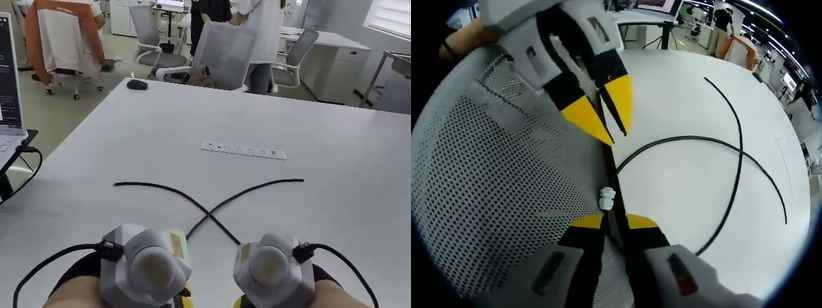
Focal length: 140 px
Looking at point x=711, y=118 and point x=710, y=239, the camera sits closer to point x=710, y=239.
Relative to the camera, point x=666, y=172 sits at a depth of 19.9 centimetres.
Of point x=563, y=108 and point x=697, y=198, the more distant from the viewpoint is point x=697, y=198.
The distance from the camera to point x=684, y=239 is 15.3 centimetres.
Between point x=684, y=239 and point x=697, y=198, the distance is 6.7 centimetres.
